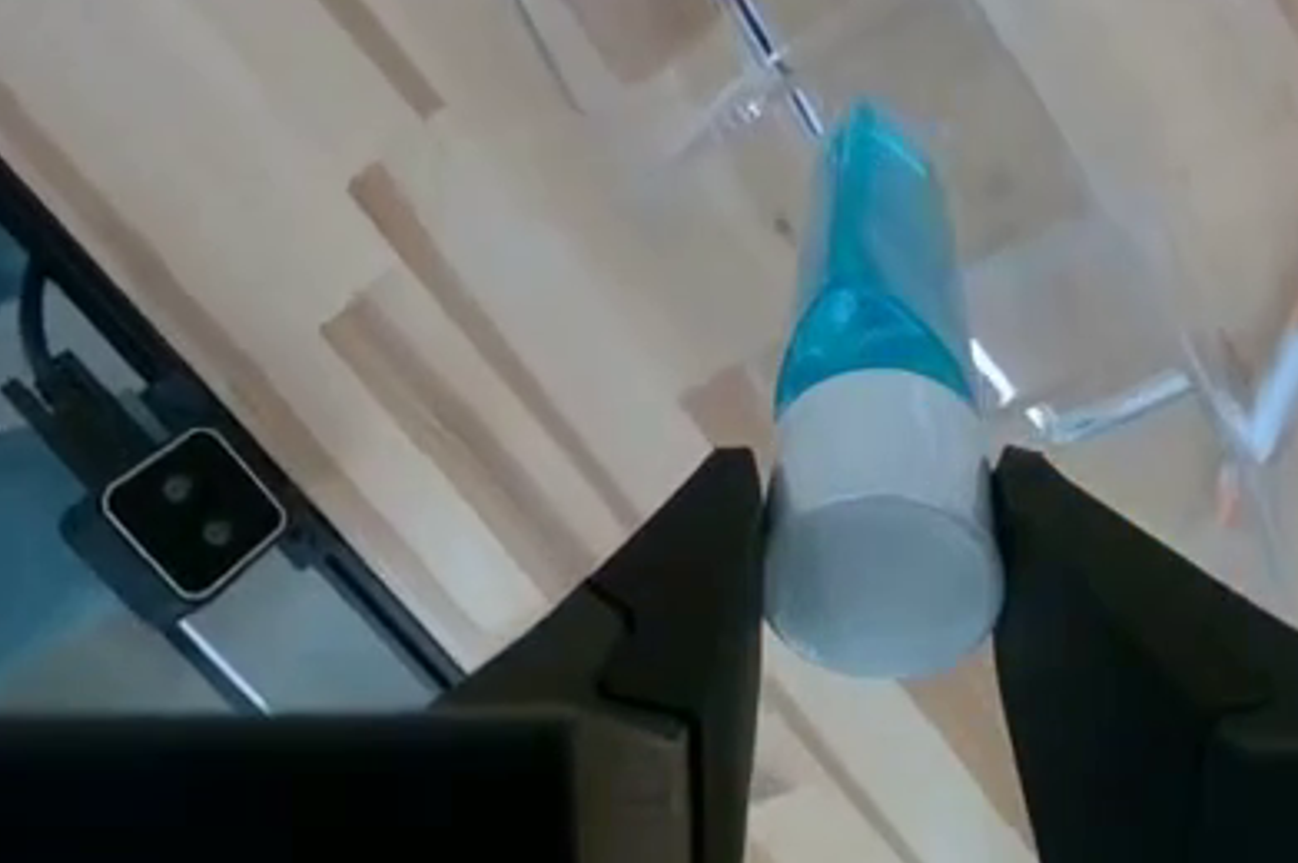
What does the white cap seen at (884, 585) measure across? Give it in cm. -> 1.8 cm or so.
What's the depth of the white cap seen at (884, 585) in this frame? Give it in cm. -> Maybe 9.1 cm.
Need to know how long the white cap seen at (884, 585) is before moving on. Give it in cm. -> close to 2.7 cm
